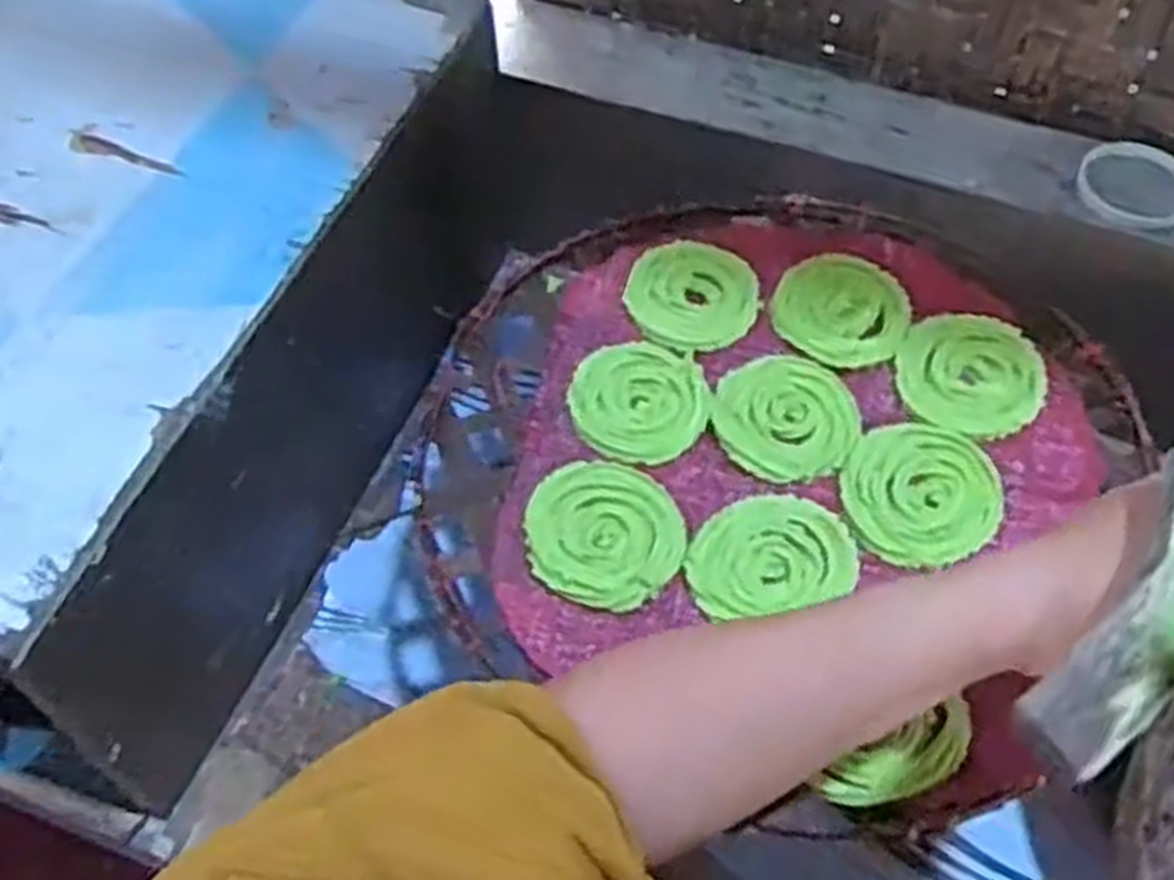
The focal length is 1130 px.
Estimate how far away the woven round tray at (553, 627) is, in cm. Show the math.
Endpoints: (416, 492), (1037, 758)
Actual span ≈ 36.5 cm
Span in pixels = sqrt((1037 - 416)^2 + (758 - 492)^2) = 676 px
Depth = focal length * actual span / span in pixels = 1130 * 36.5 / 676 = 61.0 cm
